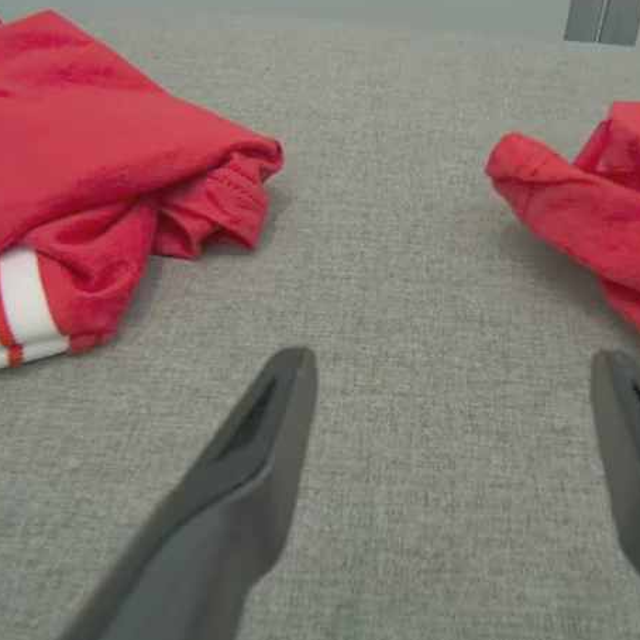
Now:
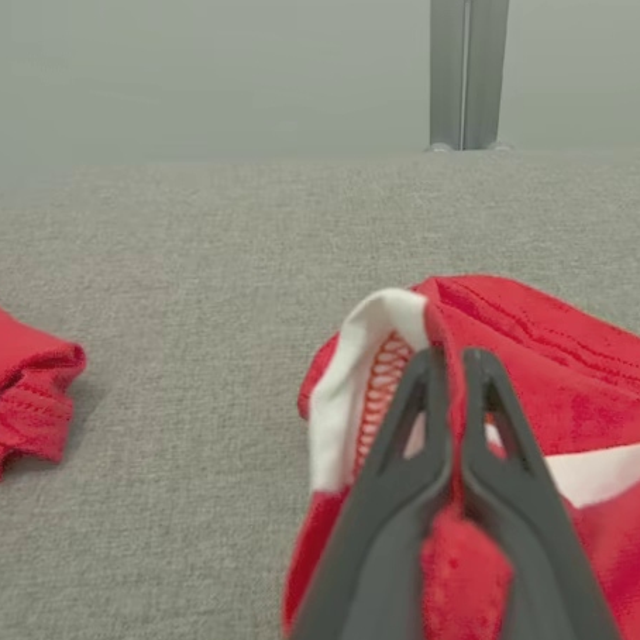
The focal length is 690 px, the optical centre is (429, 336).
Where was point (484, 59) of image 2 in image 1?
out of view
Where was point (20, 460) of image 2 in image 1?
[218, 242]
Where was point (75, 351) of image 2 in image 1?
[276, 148]
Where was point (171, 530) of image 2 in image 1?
[363, 322]
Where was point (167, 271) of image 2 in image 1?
[341, 106]
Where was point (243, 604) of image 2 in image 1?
[436, 392]
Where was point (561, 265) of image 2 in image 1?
out of view
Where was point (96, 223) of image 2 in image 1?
[267, 58]
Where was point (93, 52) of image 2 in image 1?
out of view
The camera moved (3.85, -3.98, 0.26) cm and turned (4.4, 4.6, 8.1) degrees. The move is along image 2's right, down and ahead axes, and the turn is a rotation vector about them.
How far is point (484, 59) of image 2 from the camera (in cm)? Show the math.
Same point in image 1: out of view, so can't triangulate
Estimated depth ≈ 66.8 cm
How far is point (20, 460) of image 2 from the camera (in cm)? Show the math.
Same point in image 1: (218, 242)
Lens distortion: small
Corrected for the turn = (218, 242) rotated by (-4.4, -4.6, -8.1) degrees = (150, 329)
Parallax in y = 329 − 460 = -131 px
Pixels from centre = 329 − 336 = -7 px
Depth = (focal length × move down − pixels from centre × move ahead) / parallax = (690 × (-3.98) − (-7) × 0.26) / (-131) = (-2746.2 − (-1.82)) / (-131) = -2744.38 / (-131) = 20.9 cm
